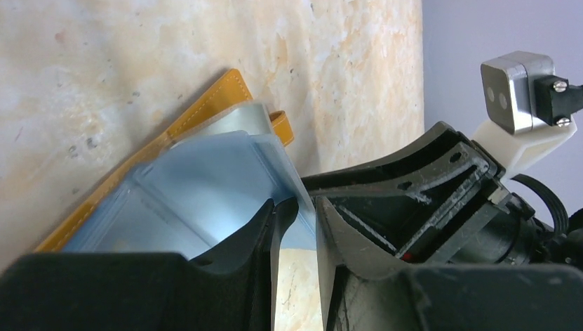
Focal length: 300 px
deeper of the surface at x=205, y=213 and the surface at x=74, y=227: surface at x=205, y=213
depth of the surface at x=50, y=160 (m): 0.111
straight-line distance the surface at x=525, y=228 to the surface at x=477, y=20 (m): 0.480
